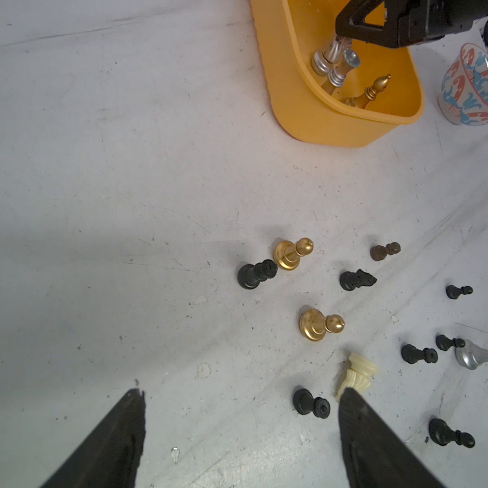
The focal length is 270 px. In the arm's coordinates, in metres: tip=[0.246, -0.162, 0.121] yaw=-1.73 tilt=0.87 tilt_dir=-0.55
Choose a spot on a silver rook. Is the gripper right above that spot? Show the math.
Silver rook: at (484, 356)
Spot straight below the gripper: (170, 369)
Offset right in the picture ≈ 0.321 m
Offset up in the picture ≈ 0.002 m
Picture right, in the arm's axes = (cos(yaw), sin(yaw)) = (cos(-1.73), sin(-1.73)) = (-0.159, -0.987)
Picture up, in the arm's axes = (-sin(yaw), cos(yaw)) = (0.987, -0.159)
Move = offset right × picture right + offset up × picture up = 0.321 × (-0.159, -0.987) + 0.002 × (0.987, -0.159) = (-0.049, -0.317) m
Goal = tip + move = (0.246, -0.162) + (-0.049, -0.317) = (0.197, -0.479) m
Length of the move = √((-0.049)² + (-0.317)²) = 0.321 m
Lined up (within 0.02 m)? 0.321 ≥ 0.02, so no
